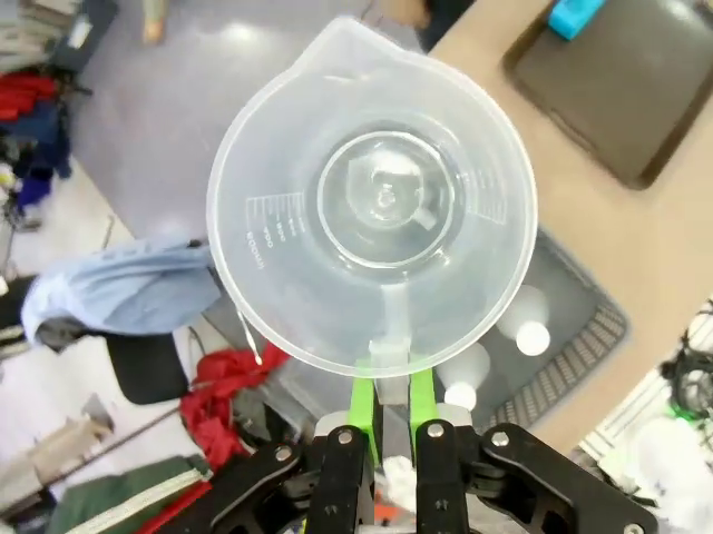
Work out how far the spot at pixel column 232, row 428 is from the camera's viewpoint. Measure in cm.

About 159.8 centimetres from the camera.

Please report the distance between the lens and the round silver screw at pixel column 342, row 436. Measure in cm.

Roughly 10.3 centimetres from the viewpoint.

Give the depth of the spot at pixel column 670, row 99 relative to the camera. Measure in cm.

Maybe 44.9 centimetres.

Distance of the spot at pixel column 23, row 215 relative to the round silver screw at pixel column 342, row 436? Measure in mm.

~3320 millimetres

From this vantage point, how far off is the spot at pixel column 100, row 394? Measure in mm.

Looks like 2231 millimetres.

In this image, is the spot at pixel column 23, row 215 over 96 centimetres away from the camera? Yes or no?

yes

